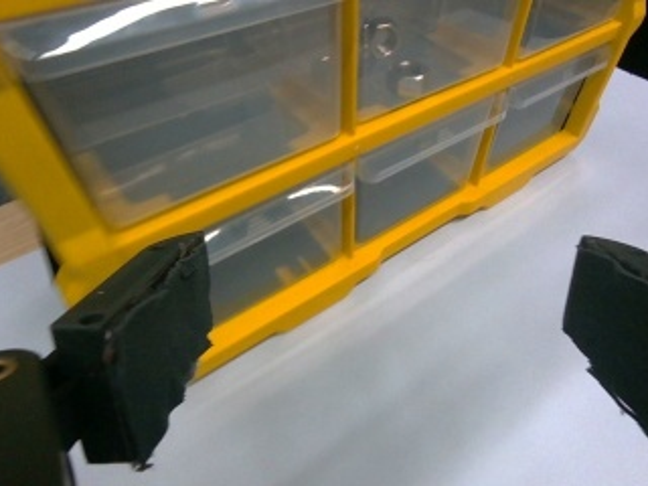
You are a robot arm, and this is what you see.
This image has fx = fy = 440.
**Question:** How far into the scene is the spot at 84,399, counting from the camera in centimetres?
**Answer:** 6.7 cm.

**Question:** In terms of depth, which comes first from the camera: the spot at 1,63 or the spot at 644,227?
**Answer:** The spot at 1,63.

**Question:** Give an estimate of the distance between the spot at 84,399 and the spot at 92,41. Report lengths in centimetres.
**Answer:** 10.5 cm.

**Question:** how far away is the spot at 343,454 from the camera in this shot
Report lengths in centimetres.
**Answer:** 23.4 cm.

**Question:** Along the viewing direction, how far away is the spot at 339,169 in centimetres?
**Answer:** 22.7 cm.

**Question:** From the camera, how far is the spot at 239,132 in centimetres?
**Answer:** 18.7 cm.

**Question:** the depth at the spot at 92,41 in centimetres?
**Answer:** 12.8 cm.

